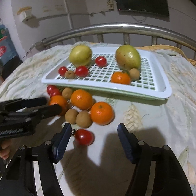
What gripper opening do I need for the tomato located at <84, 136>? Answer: 0.029m
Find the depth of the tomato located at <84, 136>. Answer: 0.119m
